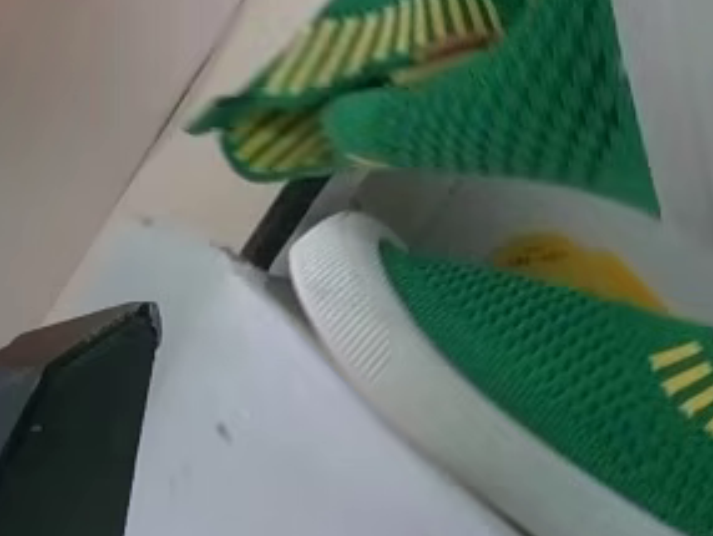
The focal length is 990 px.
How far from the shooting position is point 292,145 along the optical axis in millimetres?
188

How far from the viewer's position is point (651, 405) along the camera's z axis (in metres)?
0.170

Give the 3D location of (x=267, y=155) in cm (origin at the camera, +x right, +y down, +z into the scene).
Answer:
(-1.7, -2.2, 19.0)

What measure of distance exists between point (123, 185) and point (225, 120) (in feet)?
0.538

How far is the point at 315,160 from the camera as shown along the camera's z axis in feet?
0.614

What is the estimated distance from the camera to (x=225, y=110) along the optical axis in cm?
19.6

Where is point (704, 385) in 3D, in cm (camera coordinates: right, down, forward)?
(6.1, 2.1, 16.9)

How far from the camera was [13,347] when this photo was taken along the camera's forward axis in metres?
0.086

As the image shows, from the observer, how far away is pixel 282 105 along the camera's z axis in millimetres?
188

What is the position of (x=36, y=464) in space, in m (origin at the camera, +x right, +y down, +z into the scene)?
(-0.023, 0.014, 0.072)

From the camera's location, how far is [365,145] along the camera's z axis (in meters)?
0.168

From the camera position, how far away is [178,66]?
0.369 meters

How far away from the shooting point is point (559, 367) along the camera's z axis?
0.176 m
